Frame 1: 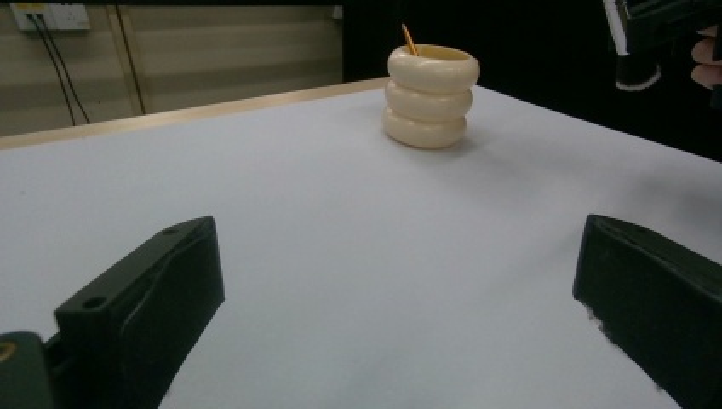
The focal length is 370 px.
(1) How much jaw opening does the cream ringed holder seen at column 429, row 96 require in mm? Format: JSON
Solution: {"answer_mm": 96}
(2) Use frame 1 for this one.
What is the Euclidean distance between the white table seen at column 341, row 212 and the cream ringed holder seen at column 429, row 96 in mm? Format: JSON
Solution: {"answer_mm": 173}
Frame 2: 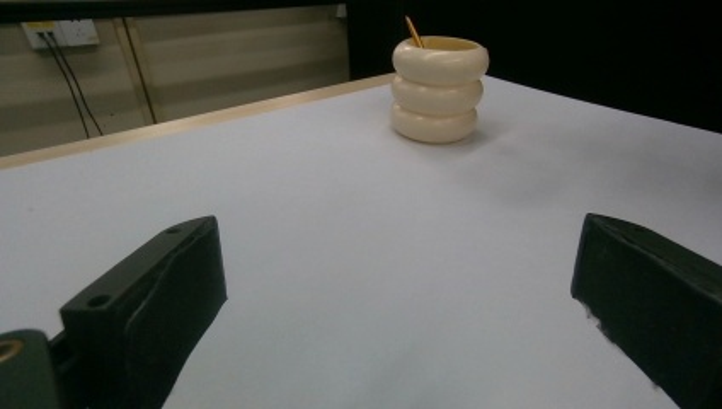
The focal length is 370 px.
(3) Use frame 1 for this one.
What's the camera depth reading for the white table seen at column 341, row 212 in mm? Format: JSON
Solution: {"answer_mm": 313}
